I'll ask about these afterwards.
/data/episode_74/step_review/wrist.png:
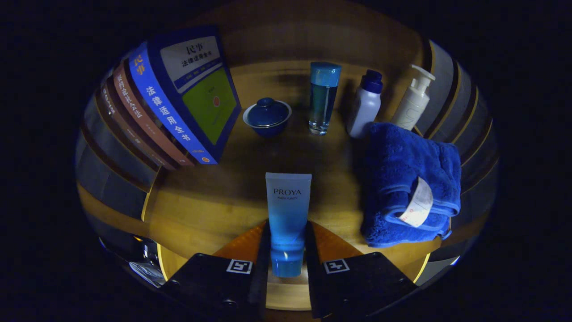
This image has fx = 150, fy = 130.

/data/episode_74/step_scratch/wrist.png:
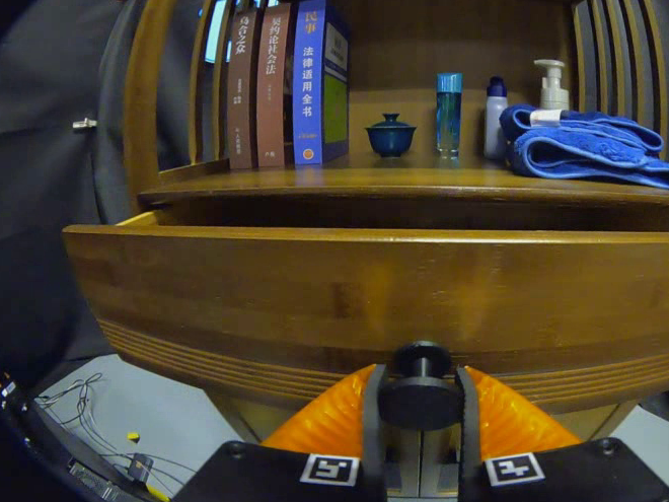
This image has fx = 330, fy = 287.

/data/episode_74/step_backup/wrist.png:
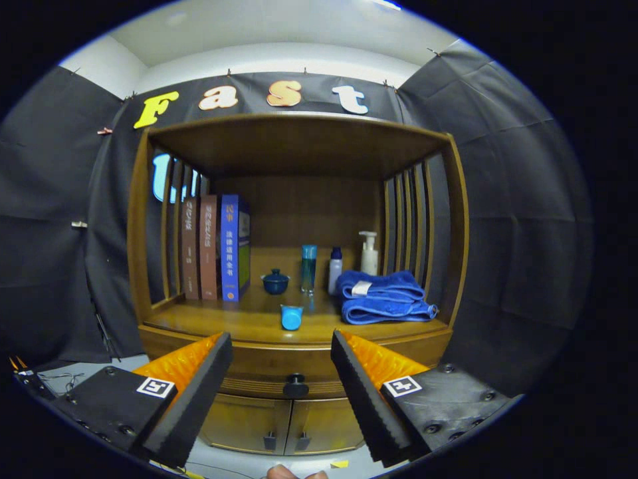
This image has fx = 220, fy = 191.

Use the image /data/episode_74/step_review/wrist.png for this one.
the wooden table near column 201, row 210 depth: 6.6 in
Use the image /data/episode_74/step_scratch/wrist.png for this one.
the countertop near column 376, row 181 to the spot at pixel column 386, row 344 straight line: 5.5 in
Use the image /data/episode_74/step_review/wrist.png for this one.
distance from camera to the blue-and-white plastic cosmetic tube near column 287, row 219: 4.5 in
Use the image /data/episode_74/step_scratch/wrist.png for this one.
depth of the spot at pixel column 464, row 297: 5.2 in
